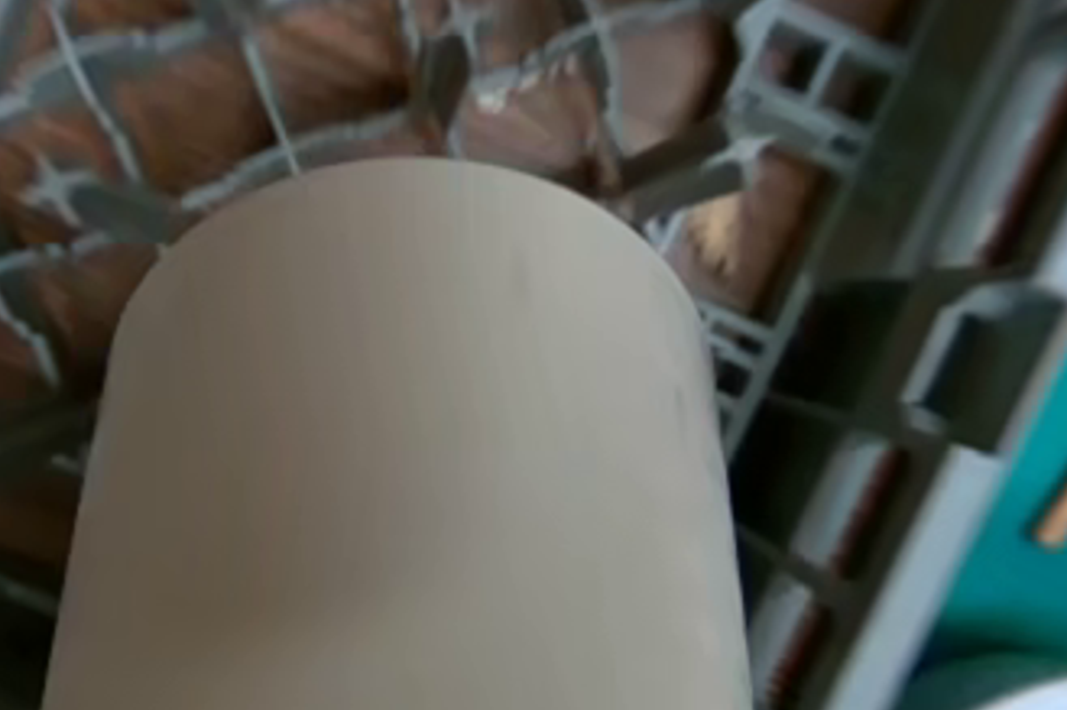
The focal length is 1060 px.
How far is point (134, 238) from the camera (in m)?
0.256
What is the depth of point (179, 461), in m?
0.084
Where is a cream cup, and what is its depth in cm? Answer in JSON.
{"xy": [390, 543], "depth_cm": 7.5}
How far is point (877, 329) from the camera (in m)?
0.219
